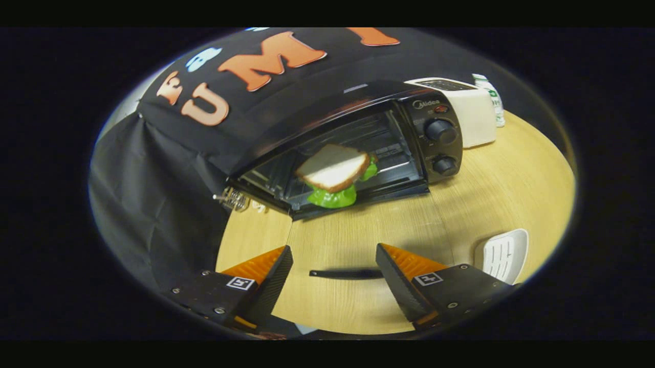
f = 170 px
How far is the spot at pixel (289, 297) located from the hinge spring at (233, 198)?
Roughly 52.9 centimeters.
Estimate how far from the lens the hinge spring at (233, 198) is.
It's 62.5 centimeters away.
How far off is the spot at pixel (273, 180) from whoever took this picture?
33.9 centimeters from the camera.
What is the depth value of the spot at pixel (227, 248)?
That's 53.1 centimeters.
